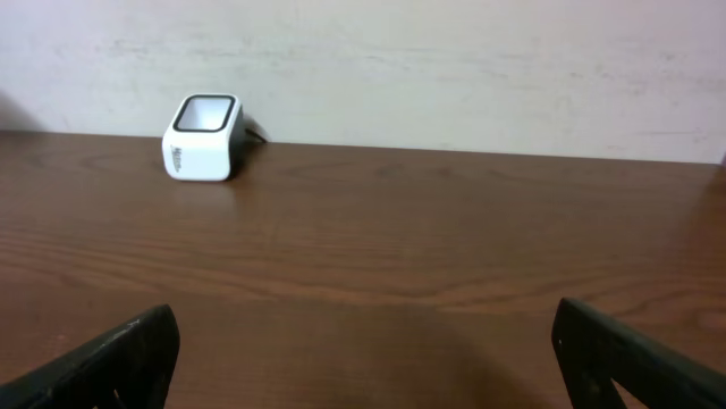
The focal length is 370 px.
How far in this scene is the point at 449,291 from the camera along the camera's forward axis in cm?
33.2

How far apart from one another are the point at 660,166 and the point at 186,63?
754 mm

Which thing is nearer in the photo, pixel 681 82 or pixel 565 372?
pixel 565 372

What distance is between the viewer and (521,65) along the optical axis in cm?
52.8

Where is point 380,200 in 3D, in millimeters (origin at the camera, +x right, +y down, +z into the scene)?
(26, -3, 465)

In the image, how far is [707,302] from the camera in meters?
0.33

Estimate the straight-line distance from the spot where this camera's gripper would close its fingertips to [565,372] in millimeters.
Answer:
52

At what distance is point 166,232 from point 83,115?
0.38 metres

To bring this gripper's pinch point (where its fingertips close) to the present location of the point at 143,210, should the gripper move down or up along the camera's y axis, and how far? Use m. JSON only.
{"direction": "up", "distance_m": 0.026}

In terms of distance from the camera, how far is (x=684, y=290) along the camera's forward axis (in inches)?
13.40

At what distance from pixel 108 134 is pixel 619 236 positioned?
30.69 inches

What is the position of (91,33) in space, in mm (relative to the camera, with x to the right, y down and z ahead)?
(-404, -255, 549)

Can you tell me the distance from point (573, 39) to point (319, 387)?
544 millimetres

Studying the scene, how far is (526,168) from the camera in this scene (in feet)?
1.82

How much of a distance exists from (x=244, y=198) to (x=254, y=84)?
0.21 meters

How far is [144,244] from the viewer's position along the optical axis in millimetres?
381

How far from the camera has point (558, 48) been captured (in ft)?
1.69

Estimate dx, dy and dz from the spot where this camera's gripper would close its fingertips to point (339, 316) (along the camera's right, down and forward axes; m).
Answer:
(-0.016, 0.059, 0.210)

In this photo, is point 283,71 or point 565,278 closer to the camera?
point 565,278

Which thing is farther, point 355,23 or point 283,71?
point 283,71

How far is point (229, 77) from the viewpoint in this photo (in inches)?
22.37

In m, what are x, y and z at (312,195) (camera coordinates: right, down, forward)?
(-0.060, -0.009, 0.473)

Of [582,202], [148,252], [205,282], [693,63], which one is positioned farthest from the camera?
[693,63]

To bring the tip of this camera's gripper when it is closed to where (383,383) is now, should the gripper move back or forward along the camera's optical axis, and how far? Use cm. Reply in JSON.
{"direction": "forward", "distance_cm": 16.1}

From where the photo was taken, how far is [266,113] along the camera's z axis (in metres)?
0.59

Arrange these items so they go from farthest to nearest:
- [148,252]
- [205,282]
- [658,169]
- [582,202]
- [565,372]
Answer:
[658,169] > [582,202] > [148,252] > [205,282] > [565,372]

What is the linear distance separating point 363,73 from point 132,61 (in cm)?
36.0
